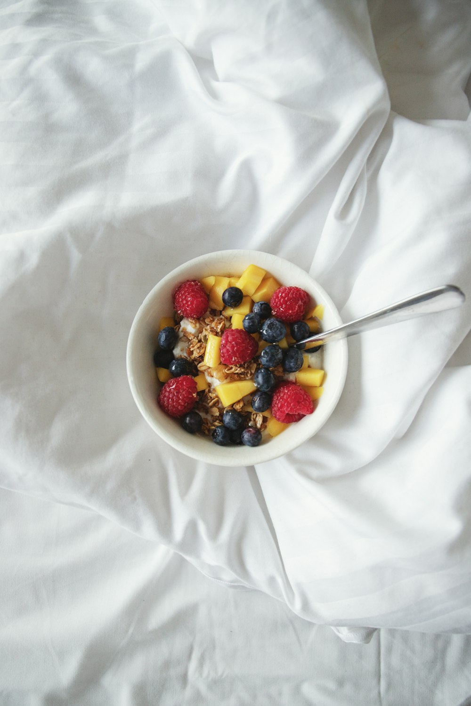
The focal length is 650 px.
Q: How much distance separates the camera from the white ceramic bowl seen at [152, 385]?
A: 43.1 centimetres
Q: Please tell me the depth of the raspberry seen at [290, 402] as seen from the camera.
A: 40.6 centimetres
Q: Of pixel [435, 105] and the metal spoon seen at [394, 314], which has the smaller depth?
A: The metal spoon seen at [394, 314]
